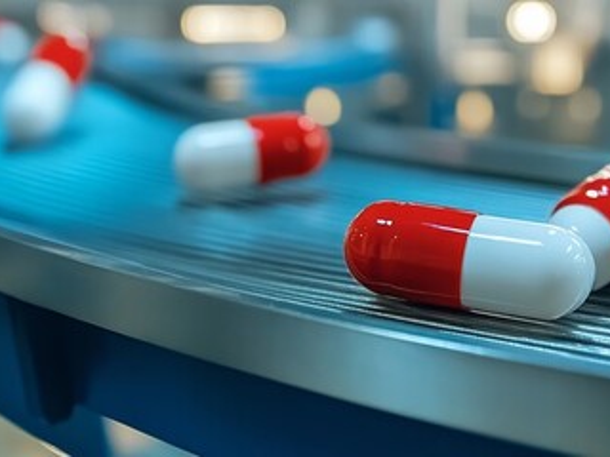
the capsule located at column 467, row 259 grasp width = 7 mm
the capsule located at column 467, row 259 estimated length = 19 mm
